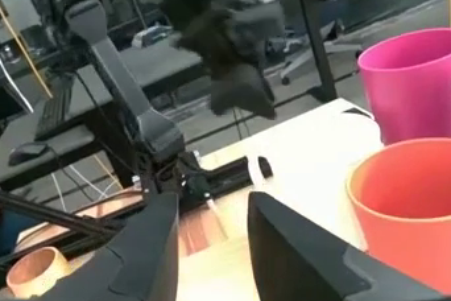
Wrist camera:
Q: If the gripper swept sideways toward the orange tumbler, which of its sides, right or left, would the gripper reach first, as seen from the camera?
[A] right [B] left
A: B
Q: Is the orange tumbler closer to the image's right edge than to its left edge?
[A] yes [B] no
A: A
